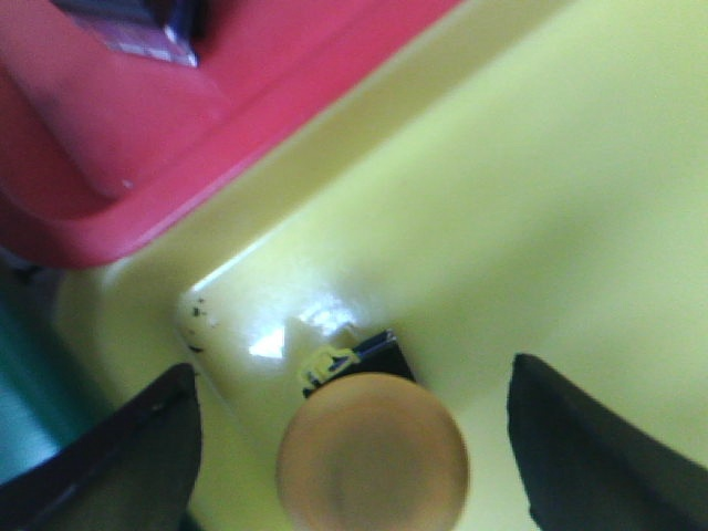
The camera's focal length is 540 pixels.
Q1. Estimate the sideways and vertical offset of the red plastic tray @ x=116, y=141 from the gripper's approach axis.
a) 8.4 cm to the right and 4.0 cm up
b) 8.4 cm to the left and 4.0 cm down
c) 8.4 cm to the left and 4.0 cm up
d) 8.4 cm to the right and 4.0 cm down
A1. c

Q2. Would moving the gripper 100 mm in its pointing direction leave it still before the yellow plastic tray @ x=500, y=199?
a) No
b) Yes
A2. a

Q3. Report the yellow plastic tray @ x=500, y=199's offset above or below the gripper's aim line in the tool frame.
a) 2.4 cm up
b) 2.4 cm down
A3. a

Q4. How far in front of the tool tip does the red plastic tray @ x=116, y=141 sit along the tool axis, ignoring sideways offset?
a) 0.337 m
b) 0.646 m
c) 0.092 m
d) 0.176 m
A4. c

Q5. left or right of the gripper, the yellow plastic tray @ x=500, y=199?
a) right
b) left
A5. a

